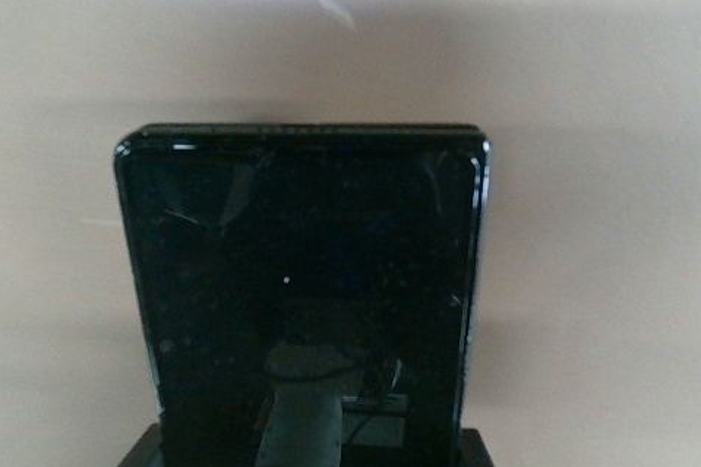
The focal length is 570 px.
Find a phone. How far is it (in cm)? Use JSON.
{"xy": [305, 255], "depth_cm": 11.5}
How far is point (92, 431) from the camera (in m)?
0.195
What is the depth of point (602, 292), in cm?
16.8
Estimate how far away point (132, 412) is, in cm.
19.1
